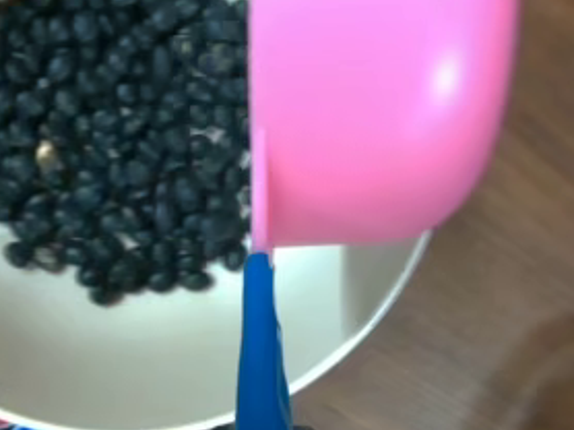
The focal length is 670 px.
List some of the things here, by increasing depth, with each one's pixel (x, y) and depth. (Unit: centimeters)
1. black bean: [85, 29]; 21.0 cm
2. black bean: [60, 67]; 21.1 cm

